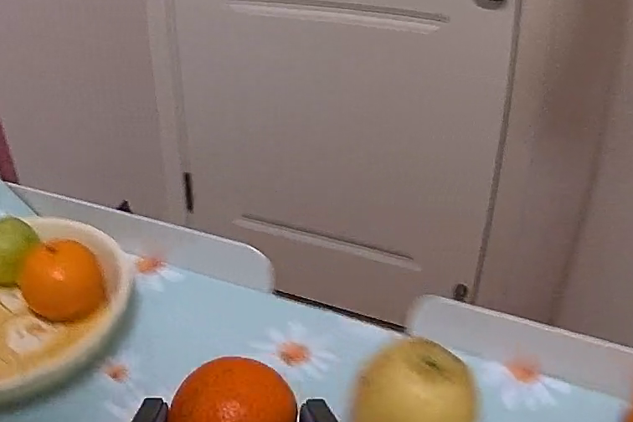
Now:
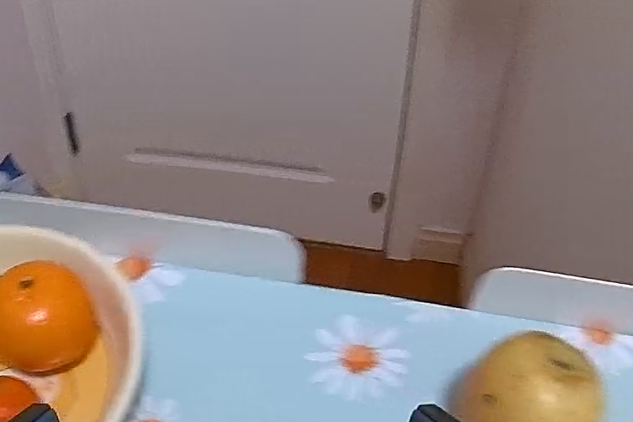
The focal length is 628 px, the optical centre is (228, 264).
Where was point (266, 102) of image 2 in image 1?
[364, 185]
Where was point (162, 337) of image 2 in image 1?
[150, 315]
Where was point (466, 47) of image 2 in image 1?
[551, 149]
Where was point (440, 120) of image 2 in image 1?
[524, 220]
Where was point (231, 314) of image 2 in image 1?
[208, 307]
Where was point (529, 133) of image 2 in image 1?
[592, 233]
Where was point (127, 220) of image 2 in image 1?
[148, 226]
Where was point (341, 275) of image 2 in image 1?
hidden
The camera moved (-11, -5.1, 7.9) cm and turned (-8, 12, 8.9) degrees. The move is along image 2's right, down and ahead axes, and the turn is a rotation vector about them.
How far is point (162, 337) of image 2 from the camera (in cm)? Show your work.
Same point in image 1: (150, 315)
Lens distortion: small
With the camera's turn undone = (150, 315) rotated by (8, -12, -8.9) degrees = (14, 250)
Disparity in x = 14 - 162 = -148 px
Pixels from centre = 14 - 228 = -214 px
Depth = (focal length * move right - pixels from centre * move ahead) / disparity = (628 * (-11) - (-214) * 7.9) / (-148) = (-6908 - (-1690.6)) / (-148) = -5217.4 / (-148) = 35.3 cm
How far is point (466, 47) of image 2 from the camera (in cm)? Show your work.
Same point in image 1: (551, 149)
Lens distortion: too large to triangulate
Depth ≈ 109.1 cm
